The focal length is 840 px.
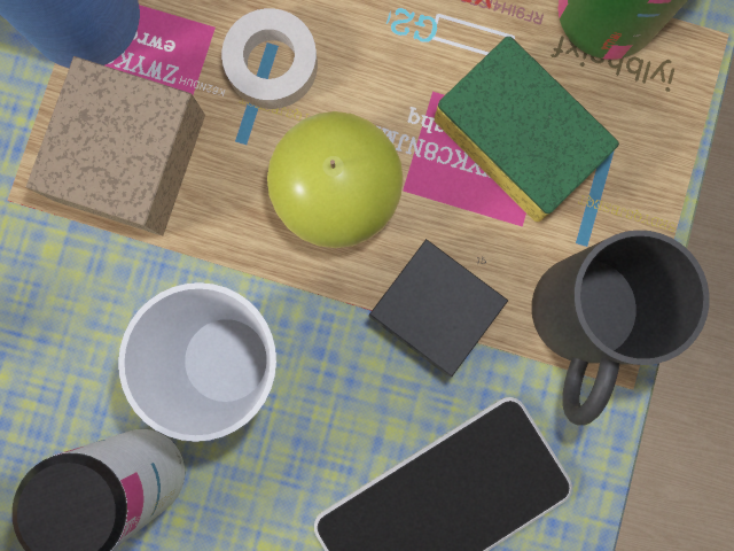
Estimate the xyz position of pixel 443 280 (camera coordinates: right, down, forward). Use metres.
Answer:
(0.045, 0.003, 0.494)

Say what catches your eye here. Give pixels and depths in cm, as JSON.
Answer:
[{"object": "cup", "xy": [197, 362], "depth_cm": 51.8}, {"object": "box", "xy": [117, 146], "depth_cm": 48.6}, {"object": "sponge", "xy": [523, 129], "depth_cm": 49.7}]

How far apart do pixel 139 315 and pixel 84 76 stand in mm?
156

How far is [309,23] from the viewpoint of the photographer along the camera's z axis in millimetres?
541

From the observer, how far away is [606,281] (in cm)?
52.1

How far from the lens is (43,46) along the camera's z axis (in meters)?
0.502

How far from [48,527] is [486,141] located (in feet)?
1.024

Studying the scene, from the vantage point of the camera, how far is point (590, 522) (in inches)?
20.22

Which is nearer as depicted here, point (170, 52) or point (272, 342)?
point (272, 342)

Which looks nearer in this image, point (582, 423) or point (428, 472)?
point (582, 423)

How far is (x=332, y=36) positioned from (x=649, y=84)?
207 millimetres

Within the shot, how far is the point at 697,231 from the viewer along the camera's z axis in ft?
4.323

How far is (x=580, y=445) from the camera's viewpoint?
51.8cm

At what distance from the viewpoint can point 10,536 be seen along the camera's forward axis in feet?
1.679

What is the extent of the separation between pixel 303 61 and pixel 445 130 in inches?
3.87

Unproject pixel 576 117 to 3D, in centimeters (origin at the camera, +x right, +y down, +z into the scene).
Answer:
(12.4, -9.4, 49.8)

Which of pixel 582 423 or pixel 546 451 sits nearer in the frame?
pixel 582 423

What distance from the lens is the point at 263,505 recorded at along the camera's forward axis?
1.686ft
